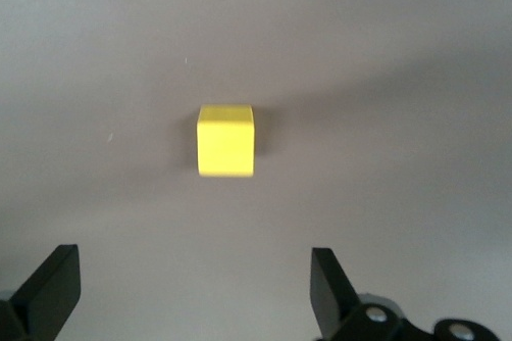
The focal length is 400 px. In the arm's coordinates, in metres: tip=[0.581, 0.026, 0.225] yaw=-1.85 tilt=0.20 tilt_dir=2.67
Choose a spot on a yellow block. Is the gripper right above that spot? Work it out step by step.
Yellow block: at (225, 127)
Where the gripper would land: (220, 101)
Error right in the image ≈ 0.006 m
Error up in the image ≈ -0.010 m
Image right, in the arm's axes = (cos(yaw), sin(yaw)) = (cos(-1.85), sin(-1.85)) = (-0.276, -0.961)
Image up, in the arm's axes = (-sin(yaw), cos(yaw)) = (0.961, -0.276)
Move = error right · image right + error up · image up = 0.006 · (-0.276, -0.961) + (-0.010) · (0.961, -0.276) = (-0.011, -0.003) m
Target = tip + move = (0.581, 0.026) + (-0.011, -0.003) = (0.570, 0.023) m
Length of the move = √((-0.011)² + (-0.003)²) = 0.011 m
Lined up (within 0.02 m)? 0.011 < 0.02, so yes
